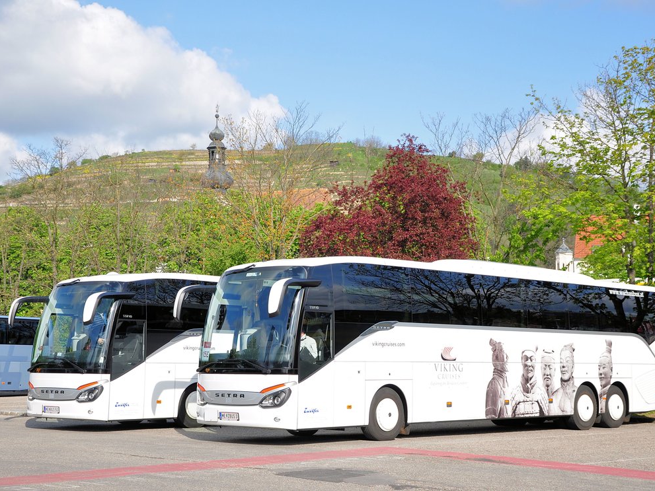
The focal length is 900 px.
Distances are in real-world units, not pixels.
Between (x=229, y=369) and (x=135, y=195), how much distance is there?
94.7 feet

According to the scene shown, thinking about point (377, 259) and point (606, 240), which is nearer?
point (377, 259)

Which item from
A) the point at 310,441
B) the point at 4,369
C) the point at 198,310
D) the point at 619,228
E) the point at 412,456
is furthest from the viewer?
the point at 4,369

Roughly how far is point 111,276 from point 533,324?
29.4 ft

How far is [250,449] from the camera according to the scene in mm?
14357

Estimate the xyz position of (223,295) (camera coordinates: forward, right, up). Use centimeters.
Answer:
(1609, -186, -89)

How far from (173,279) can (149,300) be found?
93cm

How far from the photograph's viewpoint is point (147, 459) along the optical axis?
1232cm

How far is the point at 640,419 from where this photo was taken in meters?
23.3

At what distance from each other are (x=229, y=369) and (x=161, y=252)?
2763 centimetres

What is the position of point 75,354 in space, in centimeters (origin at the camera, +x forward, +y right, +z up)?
(1783, -501, -216)

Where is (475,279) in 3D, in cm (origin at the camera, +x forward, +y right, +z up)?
(1802, 297, -69)

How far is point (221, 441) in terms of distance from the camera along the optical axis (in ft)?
53.3

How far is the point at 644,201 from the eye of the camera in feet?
79.1

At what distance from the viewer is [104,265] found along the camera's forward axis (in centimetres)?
4082

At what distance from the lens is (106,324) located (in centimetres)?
1786

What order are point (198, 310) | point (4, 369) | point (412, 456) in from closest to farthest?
point (412, 456)
point (198, 310)
point (4, 369)

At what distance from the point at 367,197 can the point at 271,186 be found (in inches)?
207

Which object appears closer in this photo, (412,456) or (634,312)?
(412,456)

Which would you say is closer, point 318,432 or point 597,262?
point 318,432

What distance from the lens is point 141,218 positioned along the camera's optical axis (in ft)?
139

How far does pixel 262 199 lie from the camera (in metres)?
36.0

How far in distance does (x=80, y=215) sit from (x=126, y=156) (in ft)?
17.6
